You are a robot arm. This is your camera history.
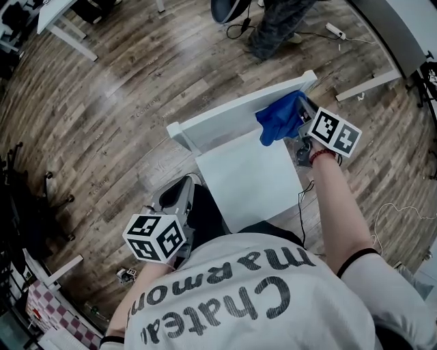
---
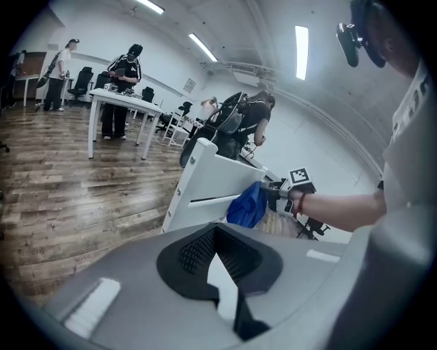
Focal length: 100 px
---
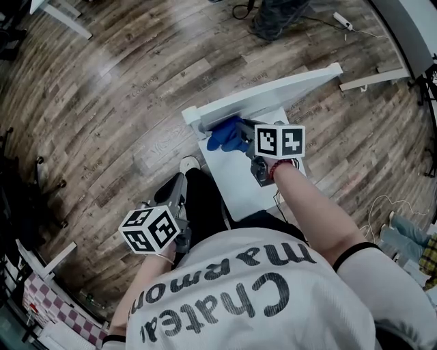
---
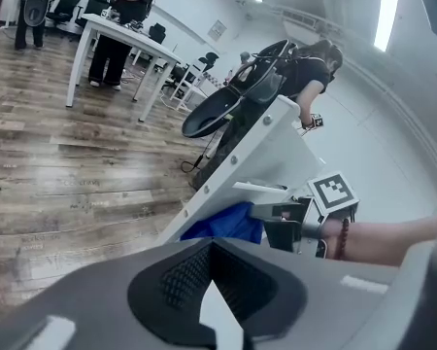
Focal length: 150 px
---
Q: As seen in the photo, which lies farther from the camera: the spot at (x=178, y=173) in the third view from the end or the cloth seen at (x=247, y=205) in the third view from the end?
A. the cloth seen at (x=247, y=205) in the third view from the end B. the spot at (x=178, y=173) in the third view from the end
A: B. the spot at (x=178, y=173) in the third view from the end
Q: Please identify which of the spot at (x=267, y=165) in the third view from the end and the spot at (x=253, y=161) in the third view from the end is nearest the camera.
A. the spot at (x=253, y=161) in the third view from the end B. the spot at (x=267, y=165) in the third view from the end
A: A. the spot at (x=253, y=161) in the third view from the end
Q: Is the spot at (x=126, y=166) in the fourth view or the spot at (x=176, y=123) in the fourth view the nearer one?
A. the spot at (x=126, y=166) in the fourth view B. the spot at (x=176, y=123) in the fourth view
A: A. the spot at (x=126, y=166) in the fourth view
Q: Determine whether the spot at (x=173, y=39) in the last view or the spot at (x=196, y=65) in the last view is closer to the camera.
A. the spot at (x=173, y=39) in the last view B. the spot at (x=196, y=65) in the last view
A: B. the spot at (x=196, y=65) in the last view
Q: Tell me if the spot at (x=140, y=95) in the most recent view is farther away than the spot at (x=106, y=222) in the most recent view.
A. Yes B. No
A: A. Yes
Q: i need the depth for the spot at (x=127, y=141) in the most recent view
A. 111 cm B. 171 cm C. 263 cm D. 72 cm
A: A. 111 cm
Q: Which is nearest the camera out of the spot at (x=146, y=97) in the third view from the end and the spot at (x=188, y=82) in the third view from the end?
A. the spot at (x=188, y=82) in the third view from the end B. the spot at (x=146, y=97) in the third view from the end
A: B. the spot at (x=146, y=97) in the third view from the end
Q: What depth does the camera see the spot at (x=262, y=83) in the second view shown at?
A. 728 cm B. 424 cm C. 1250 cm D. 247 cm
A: D. 247 cm
